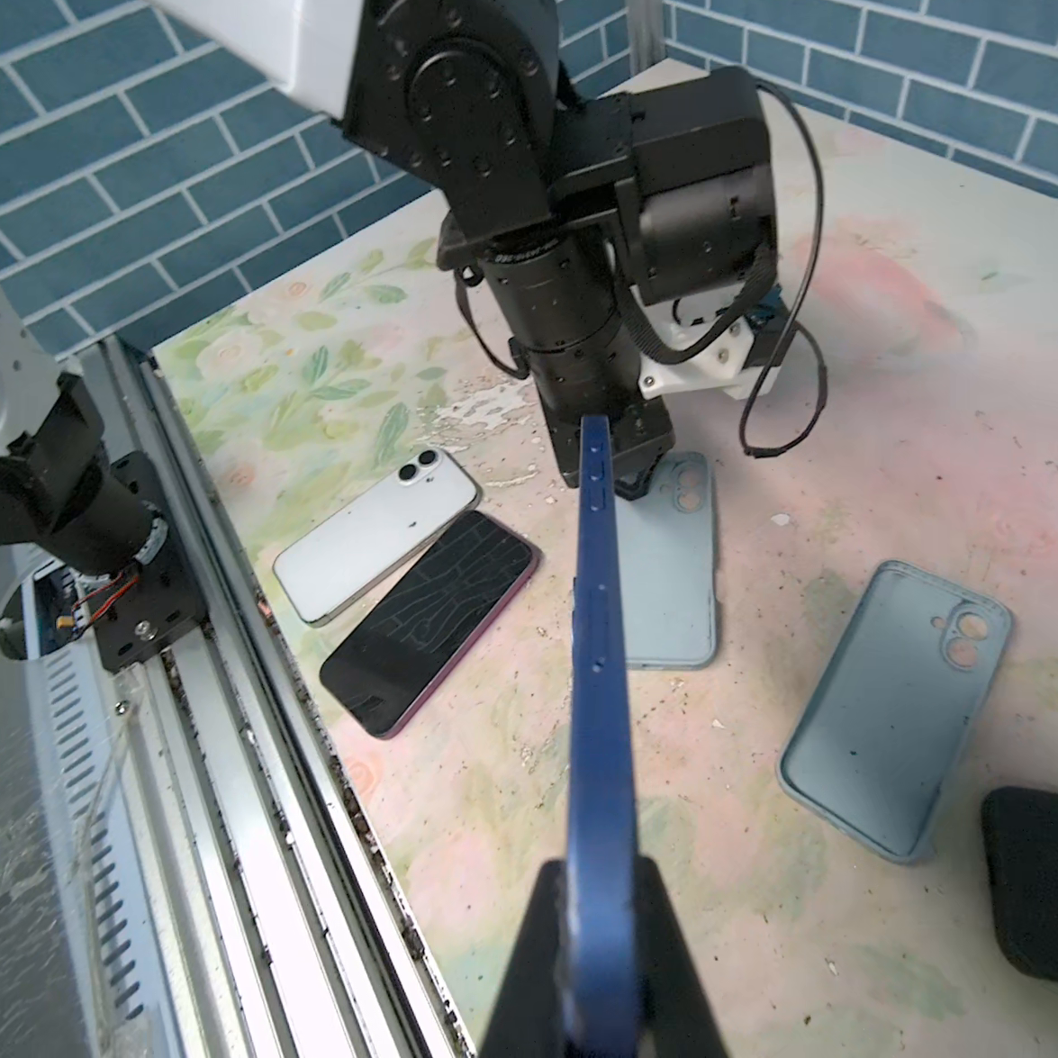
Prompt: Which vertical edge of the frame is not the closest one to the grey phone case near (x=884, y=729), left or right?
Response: Left.

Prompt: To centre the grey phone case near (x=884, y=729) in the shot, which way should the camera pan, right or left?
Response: Right.

